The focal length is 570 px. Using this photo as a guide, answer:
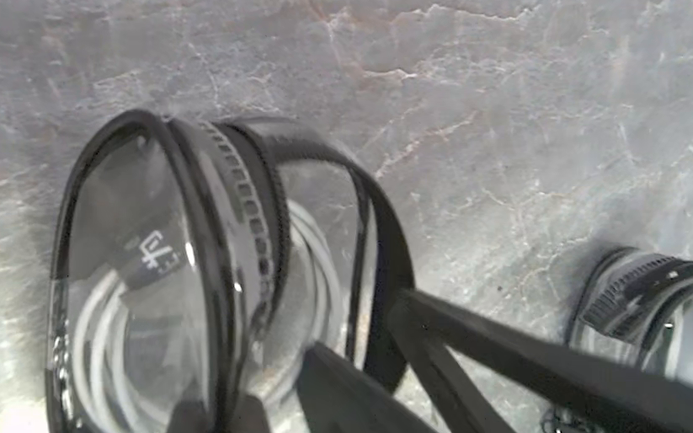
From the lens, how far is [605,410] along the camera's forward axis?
0.118m

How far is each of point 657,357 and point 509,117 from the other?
0.106 metres

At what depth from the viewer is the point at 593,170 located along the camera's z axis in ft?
0.945

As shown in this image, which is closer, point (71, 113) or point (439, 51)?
point (71, 113)

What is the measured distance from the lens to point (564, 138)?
0.895ft

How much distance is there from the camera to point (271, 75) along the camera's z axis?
180 mm

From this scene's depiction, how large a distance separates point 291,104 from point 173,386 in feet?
0.321

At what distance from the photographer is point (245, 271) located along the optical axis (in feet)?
0.313

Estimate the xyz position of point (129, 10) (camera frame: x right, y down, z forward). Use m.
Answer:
(-0.061, -0.054, 0.147)

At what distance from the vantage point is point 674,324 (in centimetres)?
27.8

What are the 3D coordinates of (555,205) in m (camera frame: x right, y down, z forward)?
(0.084, -0.007, 0.275)

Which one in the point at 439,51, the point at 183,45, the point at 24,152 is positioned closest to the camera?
the point at 24,152

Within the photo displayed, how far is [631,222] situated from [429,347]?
20.2 centimetres

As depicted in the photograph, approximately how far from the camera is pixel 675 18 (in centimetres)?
31.1

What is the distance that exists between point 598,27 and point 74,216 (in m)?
0.239

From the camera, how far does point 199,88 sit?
16.5 cm

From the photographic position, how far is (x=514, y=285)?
266mm

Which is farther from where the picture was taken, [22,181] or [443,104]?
[443,104]

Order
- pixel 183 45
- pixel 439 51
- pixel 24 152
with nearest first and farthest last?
pixel 24 152, pixel 183 45, pixel 439 51

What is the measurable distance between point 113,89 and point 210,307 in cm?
8.8

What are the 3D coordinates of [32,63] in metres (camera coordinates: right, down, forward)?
(-0.083, -0.037, 0.134)

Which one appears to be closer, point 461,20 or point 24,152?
point 24,152

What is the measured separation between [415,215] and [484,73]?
0.060 metres
